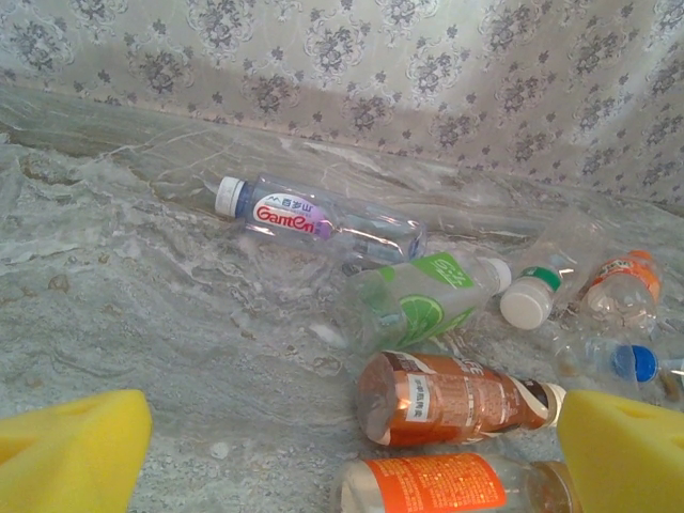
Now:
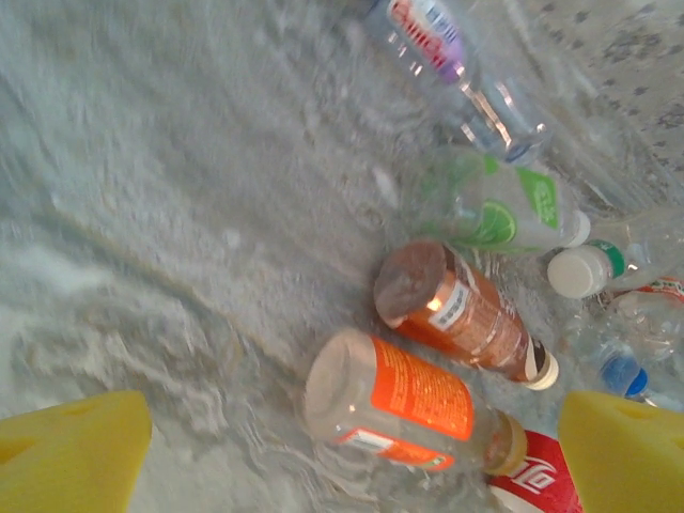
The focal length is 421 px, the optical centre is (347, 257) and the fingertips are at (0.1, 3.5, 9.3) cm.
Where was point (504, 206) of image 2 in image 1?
[418, 295]
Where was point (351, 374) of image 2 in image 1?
[364, 506]
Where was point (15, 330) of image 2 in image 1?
out of view
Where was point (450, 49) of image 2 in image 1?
[312, 215]
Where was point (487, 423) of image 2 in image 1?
[524, 479]
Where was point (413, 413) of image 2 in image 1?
[434, 505]
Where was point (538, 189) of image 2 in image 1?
[438, 266]
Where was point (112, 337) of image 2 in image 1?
out of view
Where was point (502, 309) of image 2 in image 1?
[467, 373]
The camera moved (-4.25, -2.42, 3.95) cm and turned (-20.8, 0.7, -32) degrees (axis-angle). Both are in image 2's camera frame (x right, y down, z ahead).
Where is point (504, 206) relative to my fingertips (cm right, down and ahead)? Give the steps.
Same point in image 1: (418, 295)
Lens distortion: small
With the camera's turn undone = (418, 295) rotated by (20.8, -0.7, 32) degrees = (425, 179)
Shift in x = 425 - 504 = -79 px
Pixels from centre = 425 - 347 = 78 px
Depth = (focal length × move right - pixels from centre × move ahead) / shift = (421 × (-4.25) - 78 × 3.95) / (-79) = (-1789.25 - 308.1) / (-79) = -2097.35 / (-79) = 26.5 cm
Right of the camera = (x - centre x) × depth / focal length = (504 - 347) × 26.5 / 421 = 9.9 cm
Down from the camera = (y - centre y) × depth / focal length = (206 - 257) × 26.5 / 421 = -3.2 cm
From the fingertips = (right, down, depth) - fingertips = (9.9, -3.2, 26.5) - (0.1, 3.5, 9.3) = (9.8, -6.7, 17.2) cm
Is that point where the fingertips would close? no
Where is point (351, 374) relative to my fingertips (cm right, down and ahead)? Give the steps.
Same point in image 1: (364, 506)
Lens distortion: small
With the camera's turn undone = (364, 506) rotated by (20.8, -0.7, 32) degrees = (278, 311)
Shift in x = 278 - 351 = -73 px
Pixels from centre = 278 - 347 = -69 px
Depth = (focal length × move right - pixels from centre × move ahead) / shift = (421 × (-4.25) - (-69) × 3.95) / (-73) = (-1789.25 - (-272.55)) / (-73) = -1516.7 / (-73) = 20.8 cm
Right of the camera = (x - centre x) × depth / focal length = (351 - 347) × 20.8 / 421 = 0.2 cm
Down from the camera = (y - centre y) × depth / focal length = (374 - 257) × 20.8 / 421 = 5.8 cm
From the fingertips = (right, down, depth) - fingertips = (0.2, 5.8, 20.8) - (0.1, 3.5, 9.3) = (0.1, 2.3, 11.5) cm
Is that point where the fingertips would close? no
